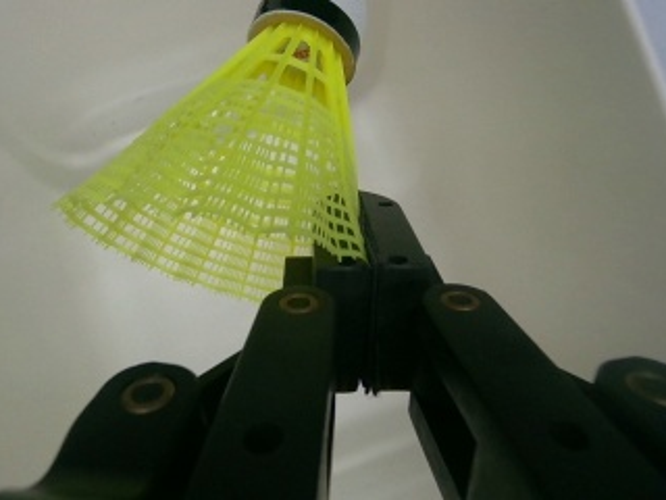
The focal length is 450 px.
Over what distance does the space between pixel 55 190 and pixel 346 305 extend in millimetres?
196

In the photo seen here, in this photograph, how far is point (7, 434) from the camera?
207mm

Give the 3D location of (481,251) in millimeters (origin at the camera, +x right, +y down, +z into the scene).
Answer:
(78, 1, 240)

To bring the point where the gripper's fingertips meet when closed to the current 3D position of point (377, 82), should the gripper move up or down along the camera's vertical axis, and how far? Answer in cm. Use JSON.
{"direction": "up", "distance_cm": 8.5}

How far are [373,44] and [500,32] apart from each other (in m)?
0.072

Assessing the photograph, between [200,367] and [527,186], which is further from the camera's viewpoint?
[527,186]

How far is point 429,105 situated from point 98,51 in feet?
0.569

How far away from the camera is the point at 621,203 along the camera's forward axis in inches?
9.77

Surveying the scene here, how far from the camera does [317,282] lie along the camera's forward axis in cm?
8.9

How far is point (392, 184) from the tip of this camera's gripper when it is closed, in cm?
13.6

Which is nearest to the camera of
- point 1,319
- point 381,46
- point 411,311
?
point 411,311

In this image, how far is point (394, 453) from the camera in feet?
0.728

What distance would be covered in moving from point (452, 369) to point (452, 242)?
17.9 cm

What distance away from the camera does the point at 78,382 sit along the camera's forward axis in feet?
0.696

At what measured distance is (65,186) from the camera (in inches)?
8.64

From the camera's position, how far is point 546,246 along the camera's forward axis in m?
0.243

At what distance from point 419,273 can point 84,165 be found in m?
0.200

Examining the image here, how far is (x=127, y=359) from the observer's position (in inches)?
8.45

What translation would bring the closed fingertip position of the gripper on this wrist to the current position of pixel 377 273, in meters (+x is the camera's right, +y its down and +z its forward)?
(0.007, 0.009, -0.022)

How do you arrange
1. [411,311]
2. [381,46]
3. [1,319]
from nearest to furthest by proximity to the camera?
[411,311] < [1,319] < [381,46]

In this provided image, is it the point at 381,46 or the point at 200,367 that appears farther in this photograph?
the point at 381,46

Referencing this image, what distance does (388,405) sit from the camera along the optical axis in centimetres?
22.4

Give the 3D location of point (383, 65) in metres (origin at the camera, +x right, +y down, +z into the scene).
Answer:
(0.027, -0.099, 0.243)

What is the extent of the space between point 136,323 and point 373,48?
0.188 meters

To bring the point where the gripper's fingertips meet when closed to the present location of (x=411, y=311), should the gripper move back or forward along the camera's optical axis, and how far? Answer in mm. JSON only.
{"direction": "back", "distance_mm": 22}

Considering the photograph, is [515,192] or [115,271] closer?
[115,271]

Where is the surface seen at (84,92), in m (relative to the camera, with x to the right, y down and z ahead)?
(-0.126, -0.079, 0.224)
